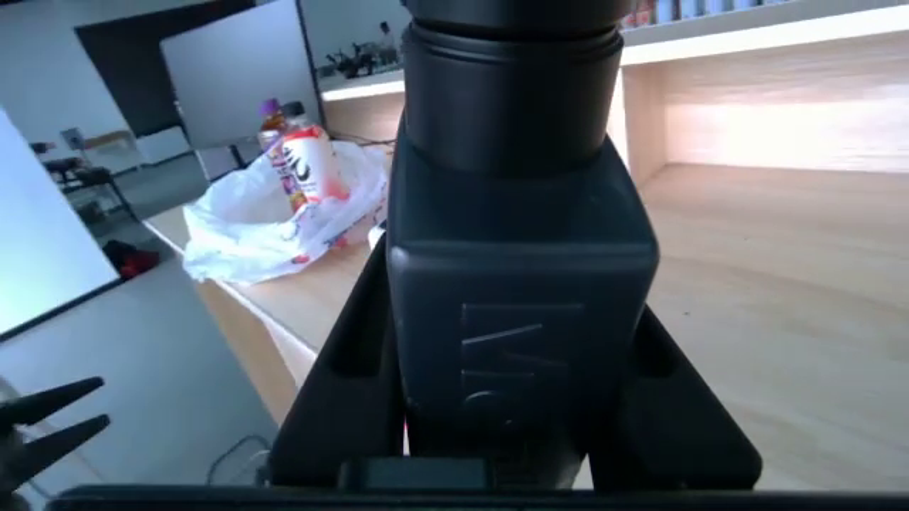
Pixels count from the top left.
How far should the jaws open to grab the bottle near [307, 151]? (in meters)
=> approx. 0.067 meters
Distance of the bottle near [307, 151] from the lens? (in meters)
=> approx. 0.604 meters
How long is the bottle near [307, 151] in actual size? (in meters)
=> approx. 0.130 meters
